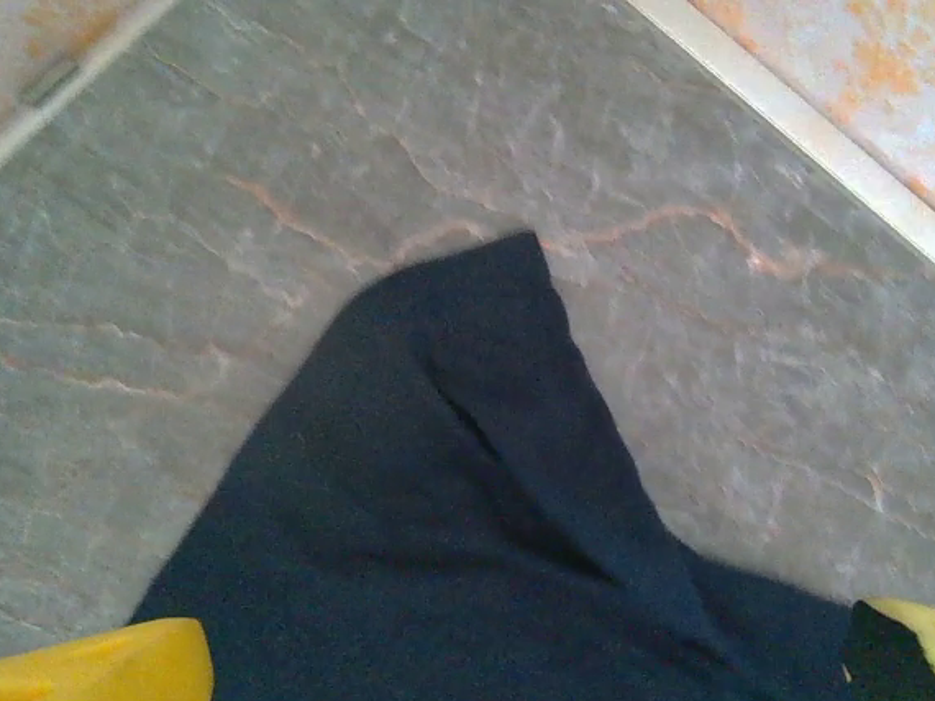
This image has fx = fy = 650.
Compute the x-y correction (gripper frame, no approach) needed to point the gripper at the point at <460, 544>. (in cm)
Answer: 2.6 cm to the left / 9.5 cm down.
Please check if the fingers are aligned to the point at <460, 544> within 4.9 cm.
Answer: No.
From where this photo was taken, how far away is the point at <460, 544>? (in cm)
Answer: 26.0 cm.
